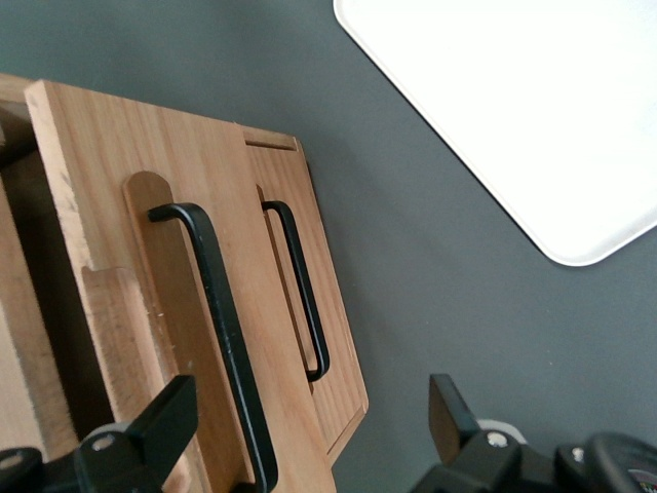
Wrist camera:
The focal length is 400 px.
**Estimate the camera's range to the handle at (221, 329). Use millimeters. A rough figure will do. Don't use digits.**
One hundred ninety-nine millimetres.

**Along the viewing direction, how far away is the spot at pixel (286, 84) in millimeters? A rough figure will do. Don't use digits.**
Four hundred sixty-nine millimetres.

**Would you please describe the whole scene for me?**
A light wooden cabinet-like unit with dark handles sits on the left, tilted in the view, against a plain grey surface. A bright white object with a rounded corner is at the upper right. Parts of a black gripper reach in along the bottom edge.

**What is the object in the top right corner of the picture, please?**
It is a flat white panel or tray-like object with a rounded corner and a thin rim.

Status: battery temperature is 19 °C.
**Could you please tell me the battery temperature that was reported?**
The reported battery temperature is 19 °C.

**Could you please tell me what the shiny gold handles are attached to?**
The handles are actually black, and they are attached to light wooden panels.

